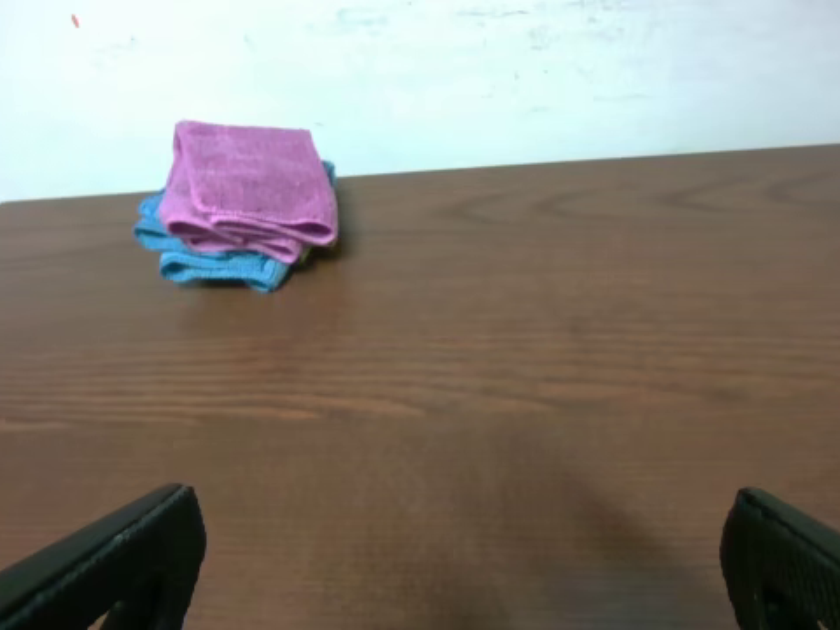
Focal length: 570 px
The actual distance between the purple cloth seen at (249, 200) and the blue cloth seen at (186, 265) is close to 7.3 cm.
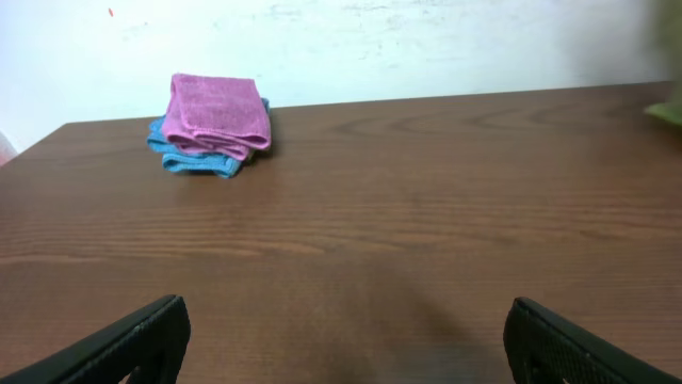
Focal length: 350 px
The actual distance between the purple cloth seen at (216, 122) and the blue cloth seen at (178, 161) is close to 7.6 cm.
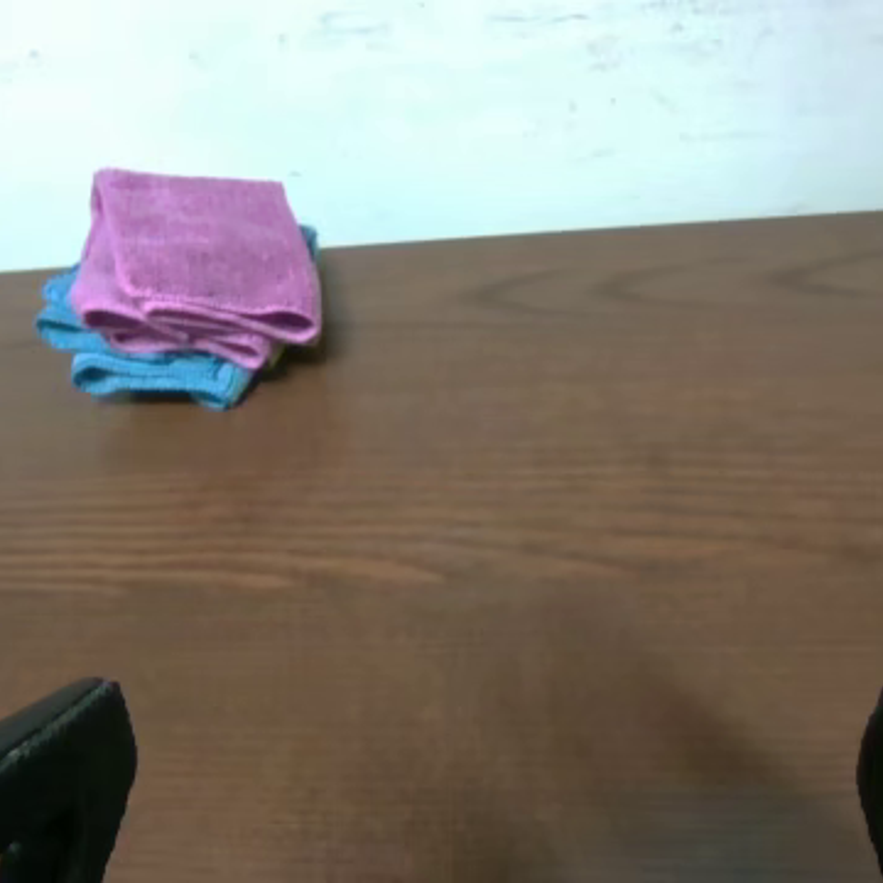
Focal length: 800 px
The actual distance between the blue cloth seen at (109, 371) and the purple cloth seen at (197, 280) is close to 7.4 cm.
